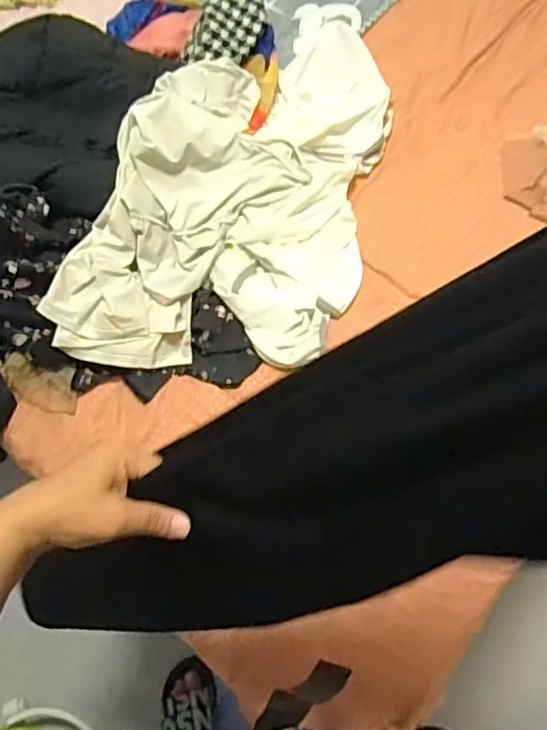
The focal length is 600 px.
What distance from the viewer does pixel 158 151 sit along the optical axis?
84.0cm

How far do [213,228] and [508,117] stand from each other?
60.4 centimetres

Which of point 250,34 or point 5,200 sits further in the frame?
point 250,34

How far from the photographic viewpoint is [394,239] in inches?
39.05

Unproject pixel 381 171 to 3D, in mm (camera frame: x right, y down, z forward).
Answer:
(191, -344, 1037)

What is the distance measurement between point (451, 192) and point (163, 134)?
0.51 meters

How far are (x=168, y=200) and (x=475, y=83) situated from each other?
0.65 metres

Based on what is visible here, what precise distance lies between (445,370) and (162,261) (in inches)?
23.22

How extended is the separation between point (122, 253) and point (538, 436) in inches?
25.20

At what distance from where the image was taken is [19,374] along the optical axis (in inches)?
33.93

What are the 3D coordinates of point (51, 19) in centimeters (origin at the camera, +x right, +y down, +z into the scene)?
(-36.0, -56.0, 91.3)

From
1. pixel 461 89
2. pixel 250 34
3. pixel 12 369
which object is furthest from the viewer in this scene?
pixel 461 89

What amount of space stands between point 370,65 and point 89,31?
0.48m

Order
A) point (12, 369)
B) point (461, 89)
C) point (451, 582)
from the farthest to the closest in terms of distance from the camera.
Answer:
point (461, 89), point (12, 369), point (451, 582)

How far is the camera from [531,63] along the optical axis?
1123 millimetres

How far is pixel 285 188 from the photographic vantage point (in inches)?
36.30

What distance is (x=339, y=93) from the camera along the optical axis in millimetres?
997

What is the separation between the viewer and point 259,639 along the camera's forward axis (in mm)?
765

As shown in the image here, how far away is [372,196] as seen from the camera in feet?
3.34

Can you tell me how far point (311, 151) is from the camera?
98.2 centimetres

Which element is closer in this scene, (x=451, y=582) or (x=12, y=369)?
(x=451, y=582)

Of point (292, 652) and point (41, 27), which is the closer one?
point (292, 652)

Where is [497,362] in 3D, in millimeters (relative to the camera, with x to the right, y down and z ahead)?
(135, -2, 366)
